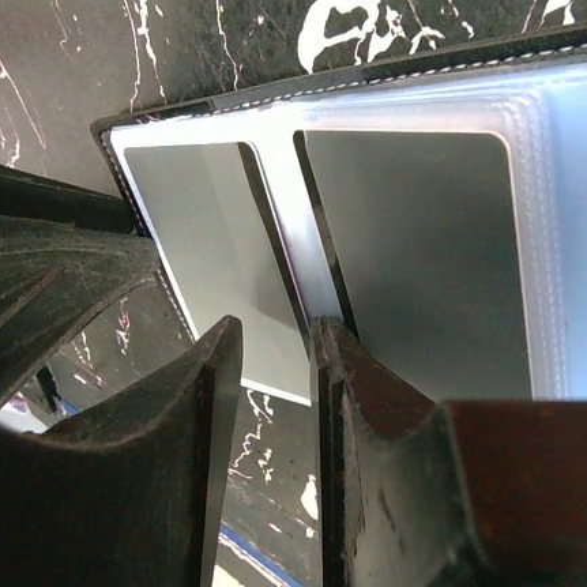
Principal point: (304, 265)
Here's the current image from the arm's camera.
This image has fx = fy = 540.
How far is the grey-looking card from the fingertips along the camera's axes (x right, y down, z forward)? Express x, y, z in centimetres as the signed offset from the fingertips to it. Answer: [3.4, -1.8, -3.7]
